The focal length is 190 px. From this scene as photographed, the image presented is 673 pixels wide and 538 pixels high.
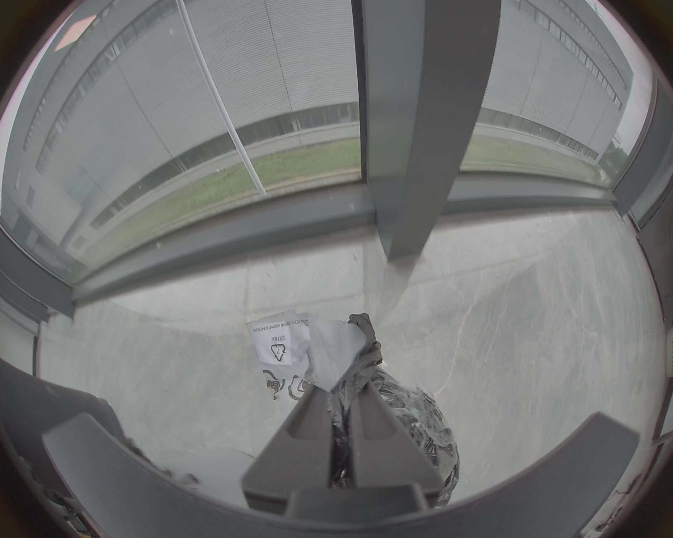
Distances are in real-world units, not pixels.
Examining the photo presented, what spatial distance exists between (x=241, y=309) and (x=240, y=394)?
0.14 m

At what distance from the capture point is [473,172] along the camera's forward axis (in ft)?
1.07

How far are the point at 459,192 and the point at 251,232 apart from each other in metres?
0.41

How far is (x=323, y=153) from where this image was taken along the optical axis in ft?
0.88

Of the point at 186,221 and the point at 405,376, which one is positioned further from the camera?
the point at 186,221

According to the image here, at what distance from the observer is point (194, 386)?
0.807ft

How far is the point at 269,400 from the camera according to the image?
0.766ft

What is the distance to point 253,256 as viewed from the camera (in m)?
0.35

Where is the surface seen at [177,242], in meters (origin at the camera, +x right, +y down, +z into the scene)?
(-0.368, -0.062, 0.347)

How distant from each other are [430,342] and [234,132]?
421mm

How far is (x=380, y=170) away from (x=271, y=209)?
0.22m

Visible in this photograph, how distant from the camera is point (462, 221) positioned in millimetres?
334

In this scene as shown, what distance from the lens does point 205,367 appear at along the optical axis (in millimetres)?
261

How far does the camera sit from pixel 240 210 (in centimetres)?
34.5

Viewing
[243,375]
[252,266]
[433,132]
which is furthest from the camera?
[252,266]

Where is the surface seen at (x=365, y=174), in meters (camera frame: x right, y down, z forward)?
(0.052, -0.171, 0.311)

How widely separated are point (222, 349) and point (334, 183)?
357mm

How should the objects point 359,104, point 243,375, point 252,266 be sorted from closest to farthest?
point 359,104, point 243,375, point 252,266

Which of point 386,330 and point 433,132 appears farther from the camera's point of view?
point 386,330

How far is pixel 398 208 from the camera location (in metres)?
0.20

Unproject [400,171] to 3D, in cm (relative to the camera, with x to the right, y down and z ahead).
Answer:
(6.0, -9.2, 15.6)

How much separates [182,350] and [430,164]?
471 millimetres

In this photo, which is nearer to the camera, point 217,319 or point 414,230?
point 414,230
